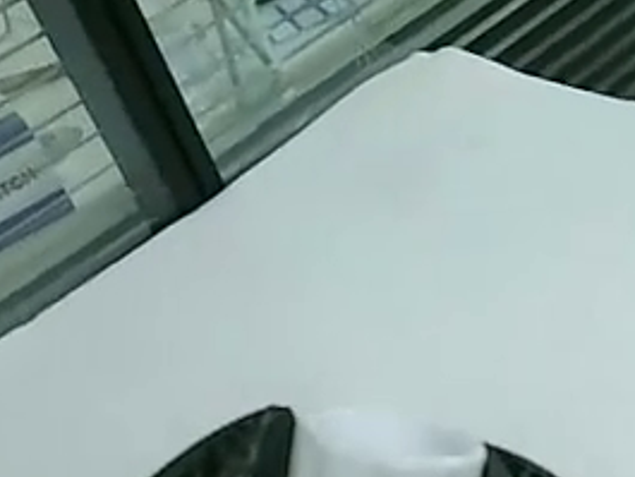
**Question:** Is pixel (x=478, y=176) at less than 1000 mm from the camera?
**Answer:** yes

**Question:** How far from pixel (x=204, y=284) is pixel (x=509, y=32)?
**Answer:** approx. 377 mm

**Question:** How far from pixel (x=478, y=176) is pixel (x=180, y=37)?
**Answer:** approx. 250 mm

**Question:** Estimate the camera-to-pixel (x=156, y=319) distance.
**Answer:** approx. 536 mm

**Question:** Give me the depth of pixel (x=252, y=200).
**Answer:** approx. 590 mm

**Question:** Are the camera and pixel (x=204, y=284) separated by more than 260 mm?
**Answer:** yes

